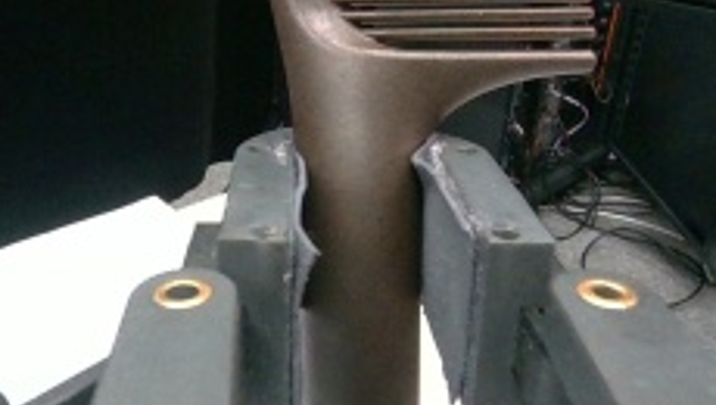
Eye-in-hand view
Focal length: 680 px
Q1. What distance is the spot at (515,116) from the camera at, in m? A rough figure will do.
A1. 1.68 m.

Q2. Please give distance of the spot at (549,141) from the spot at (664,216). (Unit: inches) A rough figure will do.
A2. 13 in.

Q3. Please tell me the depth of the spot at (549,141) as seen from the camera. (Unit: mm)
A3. 1805 mm.

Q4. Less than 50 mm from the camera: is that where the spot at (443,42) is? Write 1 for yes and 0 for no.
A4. 0

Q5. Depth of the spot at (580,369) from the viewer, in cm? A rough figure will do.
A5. 7 cm.

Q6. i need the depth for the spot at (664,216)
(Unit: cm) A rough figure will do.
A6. 167 cm.

